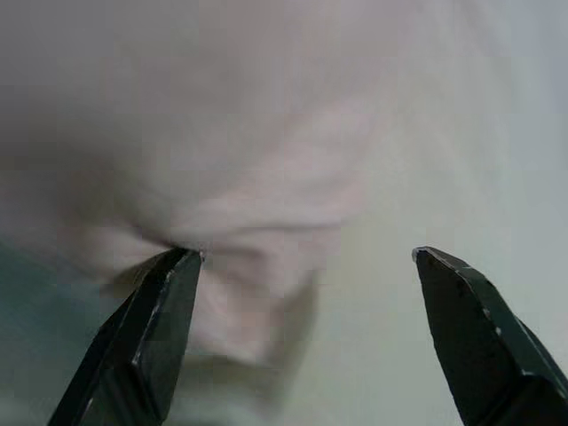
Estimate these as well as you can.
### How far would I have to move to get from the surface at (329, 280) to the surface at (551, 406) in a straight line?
Approx. 7.2 centimetres

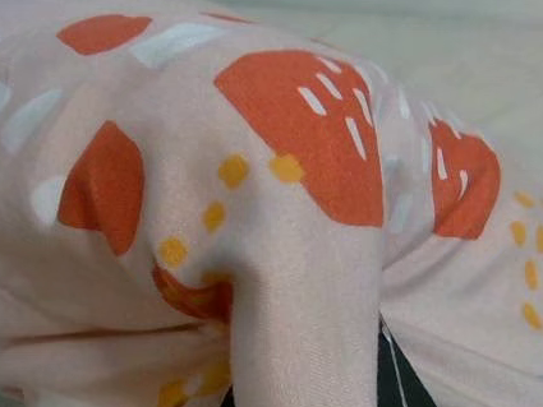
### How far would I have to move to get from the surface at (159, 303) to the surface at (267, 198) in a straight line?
Approx. 3.5 centimetres

